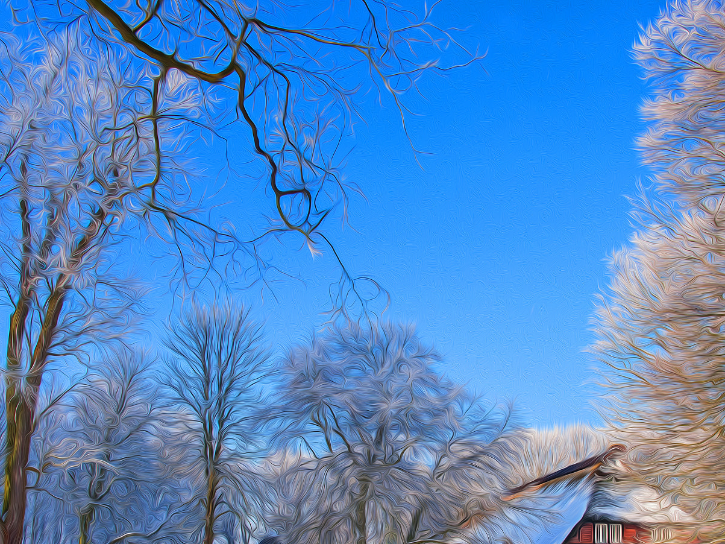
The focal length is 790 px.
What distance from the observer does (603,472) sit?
27.0m

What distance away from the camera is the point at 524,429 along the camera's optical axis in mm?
28664

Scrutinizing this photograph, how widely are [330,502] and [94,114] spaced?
1439cm

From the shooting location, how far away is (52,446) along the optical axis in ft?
91.5

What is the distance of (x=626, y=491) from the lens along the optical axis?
30.1 metres

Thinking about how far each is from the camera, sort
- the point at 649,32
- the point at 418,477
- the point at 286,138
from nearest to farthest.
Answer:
the point at 286,138 → the point at 649,32 → the point at 418,477

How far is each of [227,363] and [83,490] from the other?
7962 millimetres

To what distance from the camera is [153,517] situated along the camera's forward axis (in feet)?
132

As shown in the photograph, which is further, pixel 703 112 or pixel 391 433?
pixel 391 433

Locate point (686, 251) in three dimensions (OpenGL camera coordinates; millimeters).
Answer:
(5716, 372, -13429)

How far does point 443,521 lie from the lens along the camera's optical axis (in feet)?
86.5

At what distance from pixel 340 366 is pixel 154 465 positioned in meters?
12.5

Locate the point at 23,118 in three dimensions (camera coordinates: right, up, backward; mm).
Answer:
(-7127, 3216, -17731)

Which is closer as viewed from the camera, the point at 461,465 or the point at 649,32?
the point at 649,32

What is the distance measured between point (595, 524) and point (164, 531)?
60.1ft

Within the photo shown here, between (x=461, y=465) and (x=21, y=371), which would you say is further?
(x=461, y=465)

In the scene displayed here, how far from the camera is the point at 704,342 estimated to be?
39.7ft

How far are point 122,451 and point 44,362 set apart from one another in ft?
49.5

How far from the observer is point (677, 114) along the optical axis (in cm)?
1384

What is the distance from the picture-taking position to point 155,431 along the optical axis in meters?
29.7

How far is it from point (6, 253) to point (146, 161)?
3.36 meters

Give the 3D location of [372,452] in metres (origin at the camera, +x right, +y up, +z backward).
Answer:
(0.34, -6.08, -26.21)

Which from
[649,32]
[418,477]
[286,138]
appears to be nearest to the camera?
[286,138]
